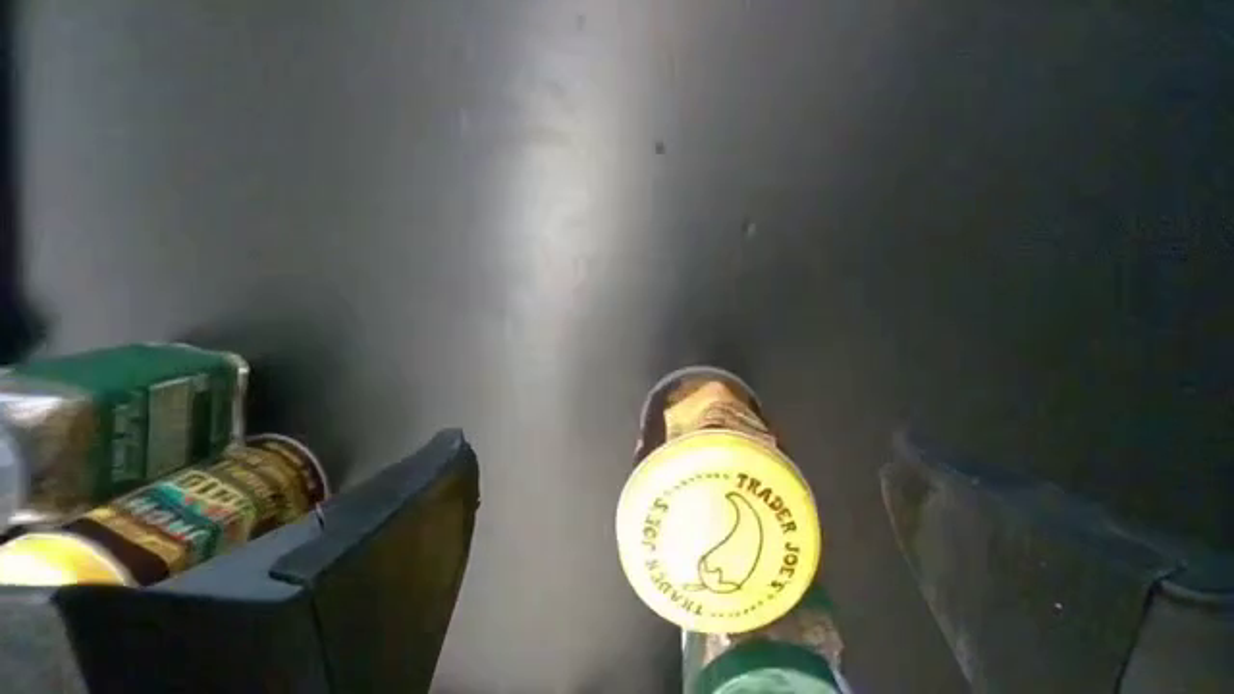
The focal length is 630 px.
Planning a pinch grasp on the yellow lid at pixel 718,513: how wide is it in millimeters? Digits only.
45
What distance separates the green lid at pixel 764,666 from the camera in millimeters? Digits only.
149
